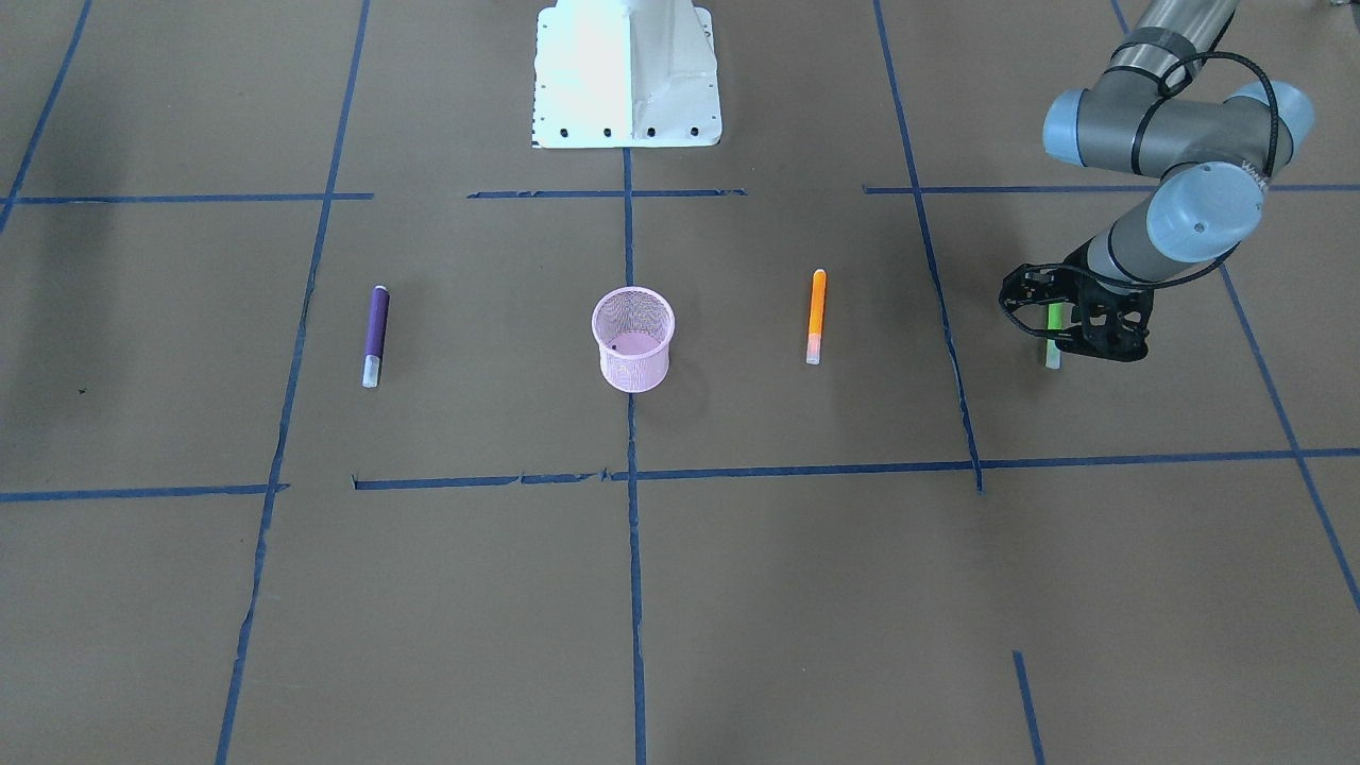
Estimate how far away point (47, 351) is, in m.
0.864
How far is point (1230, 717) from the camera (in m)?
0.756
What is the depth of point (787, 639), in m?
0.773
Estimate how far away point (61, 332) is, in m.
0.878
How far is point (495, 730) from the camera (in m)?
0.725
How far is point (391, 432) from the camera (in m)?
0.844
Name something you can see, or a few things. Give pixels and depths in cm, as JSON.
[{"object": "orange highlighter pen", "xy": [817, 317], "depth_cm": 92.1}, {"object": "purple highlighter pen", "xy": [379, 305], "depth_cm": 89.9}]
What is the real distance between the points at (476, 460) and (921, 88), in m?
0.840
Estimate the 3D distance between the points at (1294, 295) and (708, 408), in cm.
80.2
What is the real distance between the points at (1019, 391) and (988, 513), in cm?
16.4
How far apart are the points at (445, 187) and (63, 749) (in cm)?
73.0
